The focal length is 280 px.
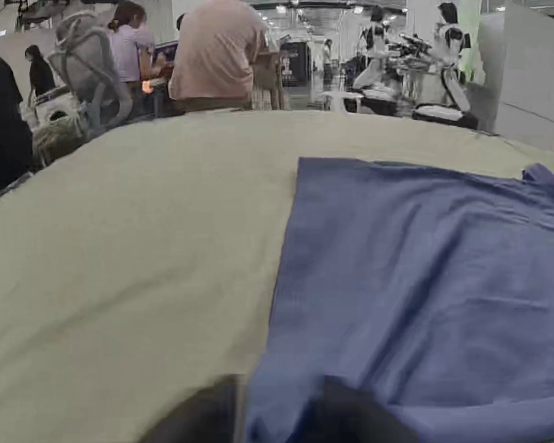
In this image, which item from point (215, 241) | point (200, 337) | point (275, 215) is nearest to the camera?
point (200, 337)

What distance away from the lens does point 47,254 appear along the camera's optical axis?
0.283 metres

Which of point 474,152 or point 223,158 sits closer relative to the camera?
point 223,158

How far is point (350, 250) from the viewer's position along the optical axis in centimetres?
25.9

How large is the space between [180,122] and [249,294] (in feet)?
2.905

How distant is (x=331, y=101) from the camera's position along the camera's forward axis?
1.920 m

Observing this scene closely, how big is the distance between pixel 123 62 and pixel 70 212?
145.7 centimetres

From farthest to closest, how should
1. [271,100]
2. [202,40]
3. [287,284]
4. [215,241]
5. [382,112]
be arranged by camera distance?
[382,112], [271,100], [202,40], [215,241], [287,284]

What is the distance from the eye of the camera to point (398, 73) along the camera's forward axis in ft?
10.551

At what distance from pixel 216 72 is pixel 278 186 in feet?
3.530

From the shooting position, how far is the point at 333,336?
0.592 ft

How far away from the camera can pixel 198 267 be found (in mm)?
250

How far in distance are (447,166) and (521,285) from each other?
341 millimetres

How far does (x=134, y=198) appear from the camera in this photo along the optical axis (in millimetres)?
396

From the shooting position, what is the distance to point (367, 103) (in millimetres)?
3355

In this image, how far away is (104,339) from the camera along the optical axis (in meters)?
0.178

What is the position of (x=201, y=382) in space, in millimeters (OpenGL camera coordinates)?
(-49, -101, -154)

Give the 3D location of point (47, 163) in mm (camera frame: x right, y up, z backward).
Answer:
(-1623, 477, -1551)

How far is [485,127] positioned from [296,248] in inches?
140.67

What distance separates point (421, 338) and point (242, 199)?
267 mm

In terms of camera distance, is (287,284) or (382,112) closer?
(287,284)

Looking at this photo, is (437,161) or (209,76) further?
(209,76)

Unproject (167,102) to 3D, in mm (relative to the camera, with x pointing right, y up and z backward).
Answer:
(-656, 741, -1545)
